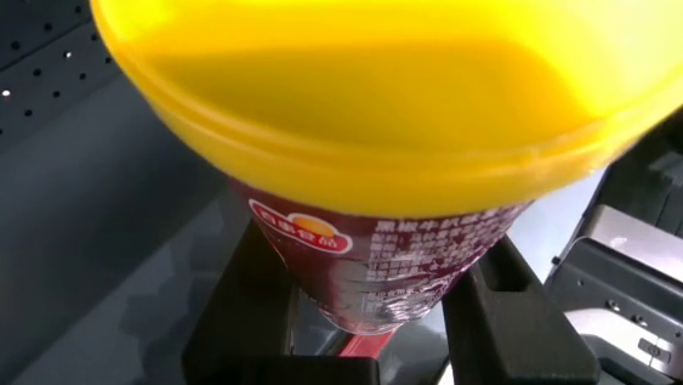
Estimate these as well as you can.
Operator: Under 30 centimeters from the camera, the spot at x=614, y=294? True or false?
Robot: false
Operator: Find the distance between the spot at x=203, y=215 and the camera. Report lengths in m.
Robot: 0.287 meters
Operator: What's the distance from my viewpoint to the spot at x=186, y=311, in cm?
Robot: 25.4 centimeters
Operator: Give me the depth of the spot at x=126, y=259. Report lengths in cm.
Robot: 27.1 centimeters
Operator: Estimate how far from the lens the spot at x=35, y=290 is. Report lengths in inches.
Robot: 10.0 inches
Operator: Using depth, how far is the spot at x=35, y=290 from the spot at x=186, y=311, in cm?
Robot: 10.2 centimeters
